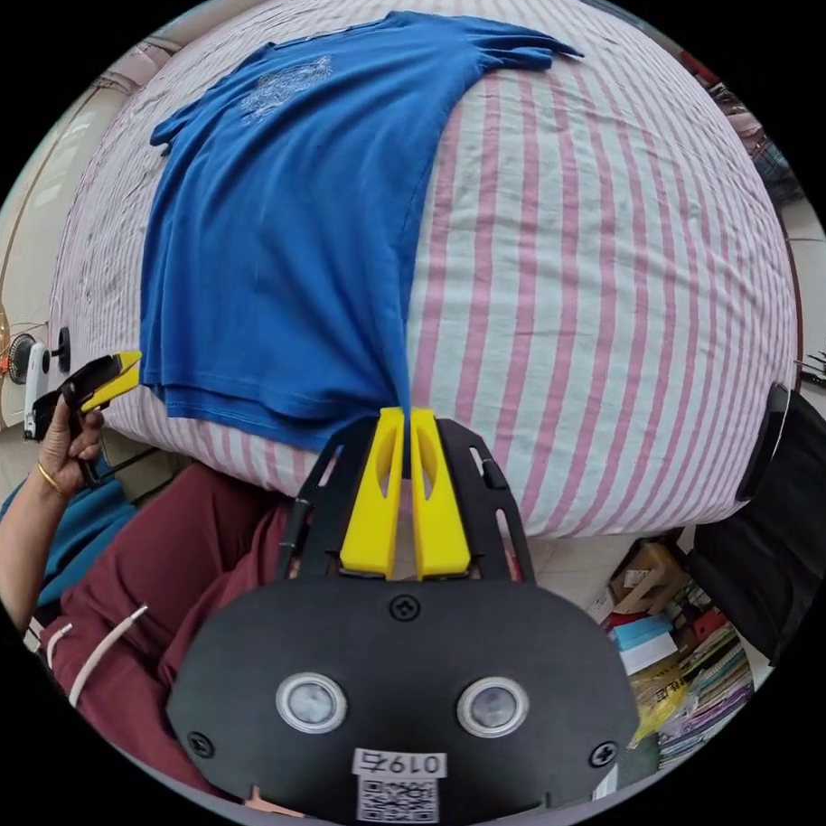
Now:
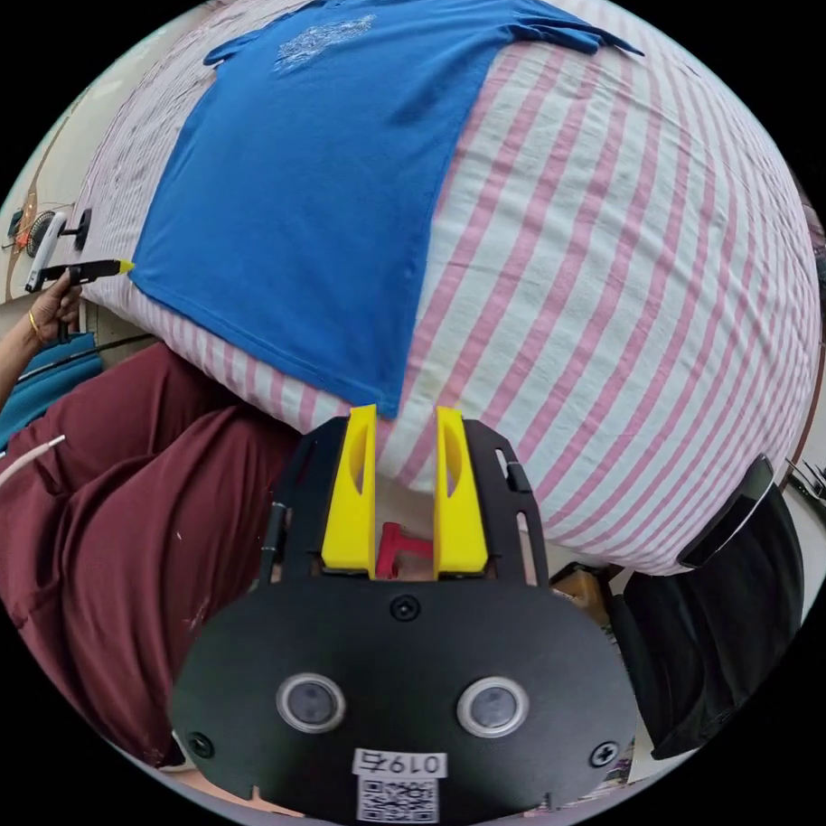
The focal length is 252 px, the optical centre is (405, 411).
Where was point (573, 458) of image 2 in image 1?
[644, 462]
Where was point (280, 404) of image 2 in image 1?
hidden
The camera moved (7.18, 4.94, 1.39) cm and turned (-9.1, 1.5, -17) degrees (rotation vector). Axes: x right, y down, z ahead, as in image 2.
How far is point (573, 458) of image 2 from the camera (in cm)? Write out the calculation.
In image 1: (644, 462)
Lens distortion: too large to triangulate
Estimated depth: about 19.1 cm
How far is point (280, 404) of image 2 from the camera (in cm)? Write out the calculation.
In image 1: hidden, so can't triangulate
Estimated depth: about 24.5 cm
